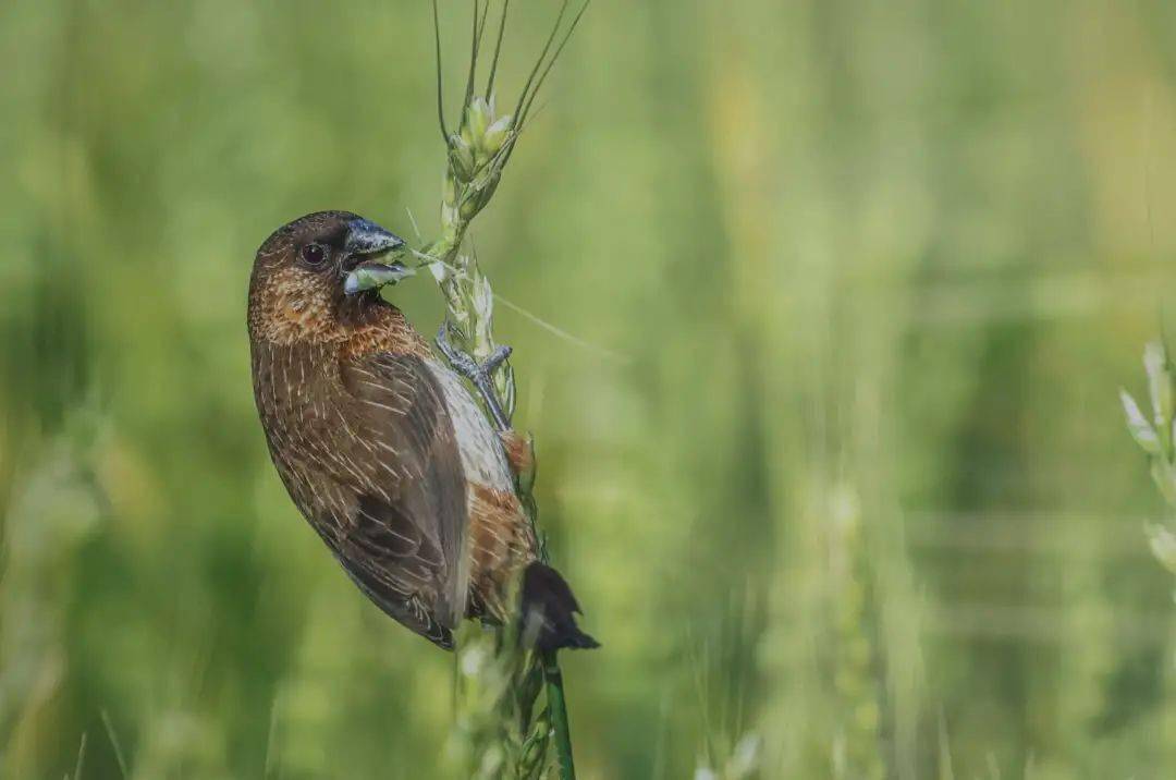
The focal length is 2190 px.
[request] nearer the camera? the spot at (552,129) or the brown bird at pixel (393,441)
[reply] The brown bird at pixel (393,441)
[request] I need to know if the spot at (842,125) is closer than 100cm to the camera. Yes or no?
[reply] Yes
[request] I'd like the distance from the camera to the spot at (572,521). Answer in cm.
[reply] 54.1cm
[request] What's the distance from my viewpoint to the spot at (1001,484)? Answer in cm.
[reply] 57.4cm
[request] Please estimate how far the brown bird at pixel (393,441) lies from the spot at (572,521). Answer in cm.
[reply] 6.6cm
